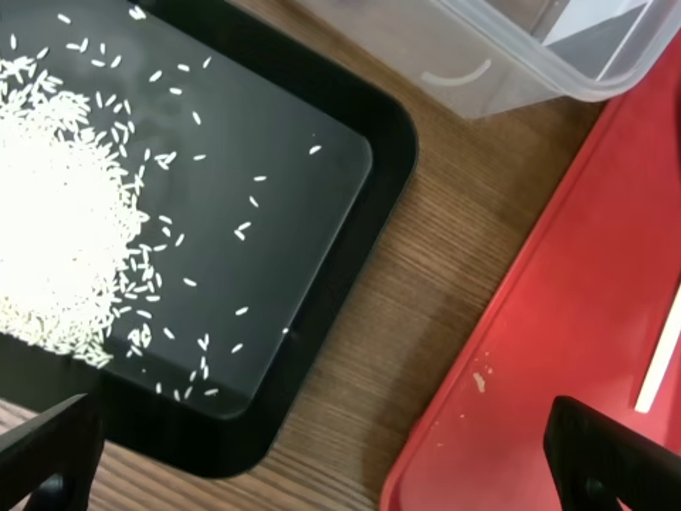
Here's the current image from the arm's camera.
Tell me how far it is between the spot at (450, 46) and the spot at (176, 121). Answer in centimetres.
13.0 centimetres or so.

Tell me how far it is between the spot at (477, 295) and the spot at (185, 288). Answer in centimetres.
15.7 centimetres or so.

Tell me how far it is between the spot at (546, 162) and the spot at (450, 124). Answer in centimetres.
6.1 centimetres or so.

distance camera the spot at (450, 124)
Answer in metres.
Maybe 0.249 metres.

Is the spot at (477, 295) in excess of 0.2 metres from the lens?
Yes.

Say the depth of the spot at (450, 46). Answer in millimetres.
Depth: 175 millimetres.

